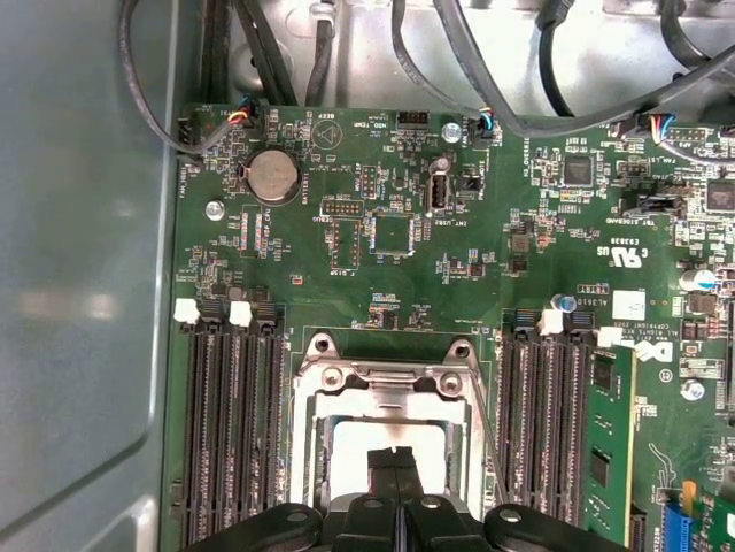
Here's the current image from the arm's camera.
Query: Any idea how far point (516, 143) is from the green memory stick at (603, 450)?
(1) 19.8 cm
(2) 12.1 cm
Result: 2
Query: How far does the green memory stick at (603, 450) lie from the point of view of this shot?
(1) 16.2 cm
(2) 29.4 cm
Result: 1
Query: Along the viewing direction, how far away is point (116, 160)?
(1) 10.3 cm
(2) 14.7 cm
Result: 2
Query: Calculate the distance from point (427, 258) to point (26, 115).
(1) 7.1 cm
(2) 13.4 cm
(3) 25.2 cm
(4) 3.8 cm
Result: 2
Query: Which sits in front relative to the camera, point (26, 115) or point (516, 143)?
(1) point (26, 115)
(2) point (516, 143)
Result: 1
Query: Please report the distance between the lens and point (540, 315).
(1) 9.6 cm
(2) 16.9 cm
Result: 2
Query: From where this photo was taken, how far away is point (524, 240)?
(1) 30.7 cm
(2) 18.1 cm
Result: 2
Query: What's the distance between point (431, 301) and point (116, 160)?
(1) 12.3 cm
(2) 24.9 cm
(3) 17.5 cm
(4) 35.5 cm
Result: 1
